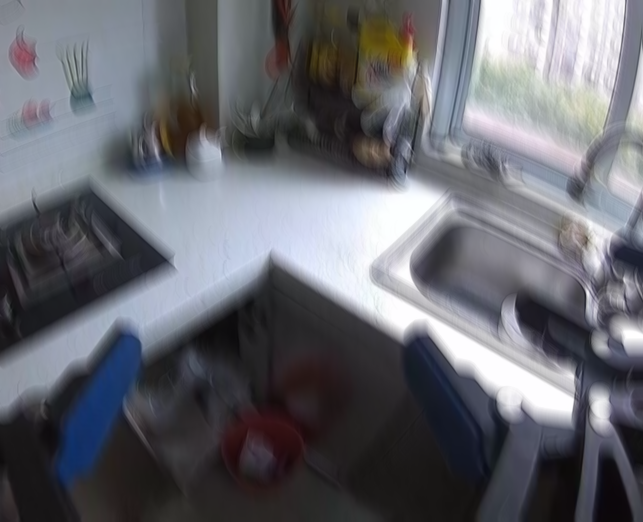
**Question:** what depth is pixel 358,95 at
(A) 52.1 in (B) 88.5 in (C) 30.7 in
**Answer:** (C) 30.7 in

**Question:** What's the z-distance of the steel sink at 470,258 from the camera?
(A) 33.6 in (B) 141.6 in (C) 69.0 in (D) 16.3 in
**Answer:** (A) 33.6 in

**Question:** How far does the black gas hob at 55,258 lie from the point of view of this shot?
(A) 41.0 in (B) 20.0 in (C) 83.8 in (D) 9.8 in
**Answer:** (B) 20.0 in

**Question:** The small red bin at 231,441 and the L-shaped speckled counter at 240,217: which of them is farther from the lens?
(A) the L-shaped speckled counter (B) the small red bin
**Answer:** (B) the small red bin

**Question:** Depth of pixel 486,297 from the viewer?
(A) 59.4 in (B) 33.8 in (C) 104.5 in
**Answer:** (B) 33.8 in

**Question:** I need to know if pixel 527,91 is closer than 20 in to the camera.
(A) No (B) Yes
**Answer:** (A) No

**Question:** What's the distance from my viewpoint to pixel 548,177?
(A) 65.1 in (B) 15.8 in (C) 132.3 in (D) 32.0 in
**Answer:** (D) 32.0 in

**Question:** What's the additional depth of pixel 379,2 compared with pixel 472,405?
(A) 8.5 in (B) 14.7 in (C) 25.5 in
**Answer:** (C) 25.5 in

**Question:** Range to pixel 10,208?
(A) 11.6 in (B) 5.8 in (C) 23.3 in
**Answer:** (C) 23.3 in

